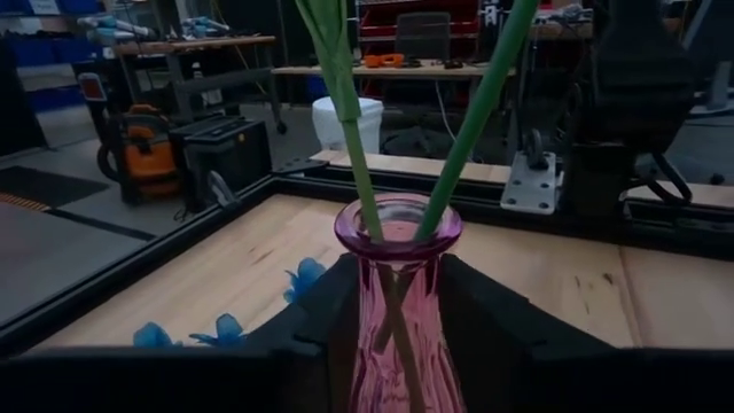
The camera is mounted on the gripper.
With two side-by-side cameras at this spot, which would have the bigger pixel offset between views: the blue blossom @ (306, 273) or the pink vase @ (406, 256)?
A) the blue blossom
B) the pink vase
B

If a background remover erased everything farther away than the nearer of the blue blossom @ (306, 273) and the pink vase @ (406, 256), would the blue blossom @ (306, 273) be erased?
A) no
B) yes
B

